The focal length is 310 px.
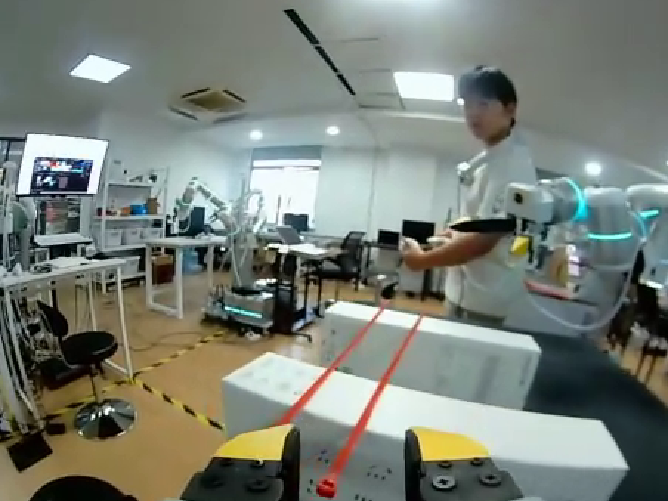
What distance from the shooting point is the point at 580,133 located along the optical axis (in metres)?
2.883

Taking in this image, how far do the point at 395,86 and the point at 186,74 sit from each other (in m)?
2.308

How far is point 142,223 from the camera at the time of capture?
4150 millimetres

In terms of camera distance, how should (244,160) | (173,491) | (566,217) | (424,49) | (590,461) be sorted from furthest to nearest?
(244,160) → (424,49) → (173,491) → (566,217) → (590,461)

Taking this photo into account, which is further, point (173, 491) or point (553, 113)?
point (553, 113)

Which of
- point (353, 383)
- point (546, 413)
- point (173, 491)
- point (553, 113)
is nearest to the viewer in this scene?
point (353, 383)

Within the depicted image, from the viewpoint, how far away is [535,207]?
0.480 meters

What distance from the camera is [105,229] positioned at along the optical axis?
3435mm

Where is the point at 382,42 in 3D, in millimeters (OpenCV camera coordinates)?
(368, -1827, 2255)

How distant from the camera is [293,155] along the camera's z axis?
565.7cm

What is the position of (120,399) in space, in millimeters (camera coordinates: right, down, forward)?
(-1184, 748, 1265)

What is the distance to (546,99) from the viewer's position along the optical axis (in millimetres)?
2477

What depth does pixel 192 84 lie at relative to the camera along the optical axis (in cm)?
309.8

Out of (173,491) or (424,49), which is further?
(424,49)

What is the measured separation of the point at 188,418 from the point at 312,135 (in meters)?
4.579

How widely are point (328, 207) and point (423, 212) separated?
1641 mm

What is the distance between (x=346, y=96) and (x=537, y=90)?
2.199 m

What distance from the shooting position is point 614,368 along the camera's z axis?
480 mm

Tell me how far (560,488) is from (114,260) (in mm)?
1838

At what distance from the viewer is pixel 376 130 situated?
4452 millimetres

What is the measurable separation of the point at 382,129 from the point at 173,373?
4.086m

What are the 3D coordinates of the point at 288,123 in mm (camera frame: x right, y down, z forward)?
(-688, -1921, 4411)
